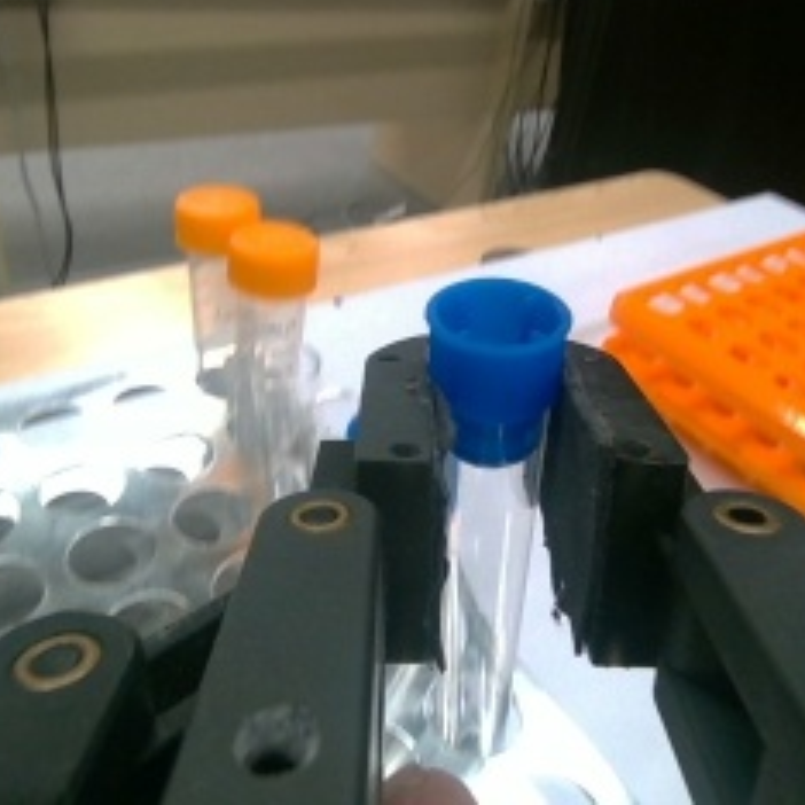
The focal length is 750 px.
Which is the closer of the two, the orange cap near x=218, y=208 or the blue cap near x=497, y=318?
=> blue cap
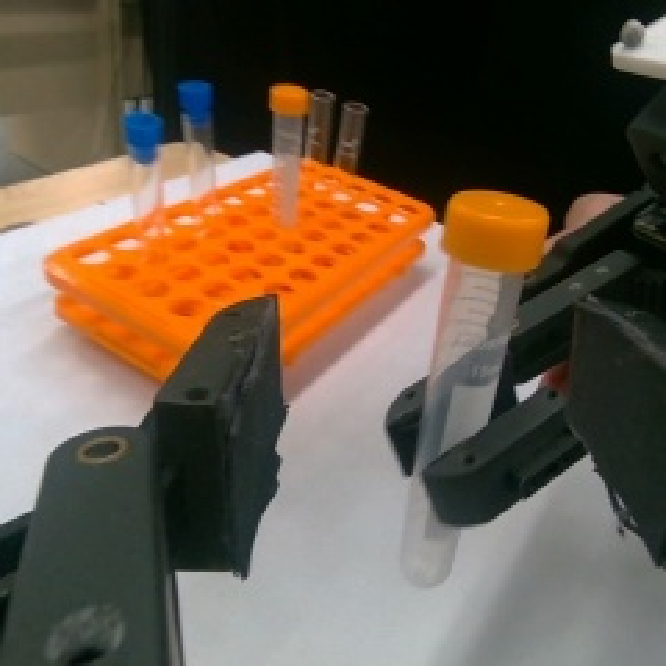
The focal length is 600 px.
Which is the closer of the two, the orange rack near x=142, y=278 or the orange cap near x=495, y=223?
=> orange cap
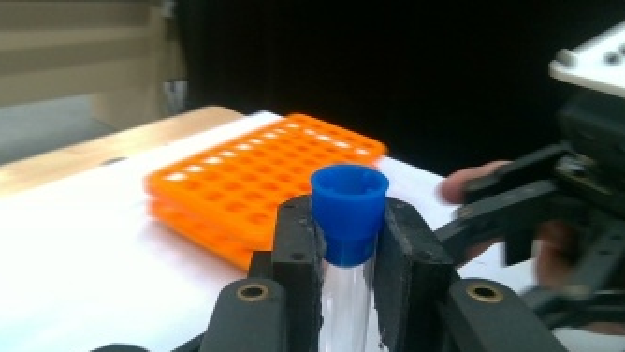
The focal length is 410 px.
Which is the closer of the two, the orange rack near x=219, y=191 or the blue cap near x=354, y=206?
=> blue cap
